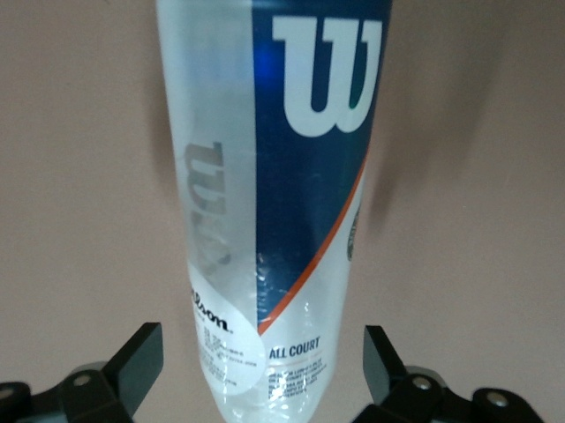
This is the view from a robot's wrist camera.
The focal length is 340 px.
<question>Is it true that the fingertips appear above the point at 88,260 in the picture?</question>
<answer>No.</answer>
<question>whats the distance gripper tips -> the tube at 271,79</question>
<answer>Roughly 12.3 cm.</answer>
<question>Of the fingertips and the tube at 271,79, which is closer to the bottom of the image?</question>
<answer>The fingertips.</answer>
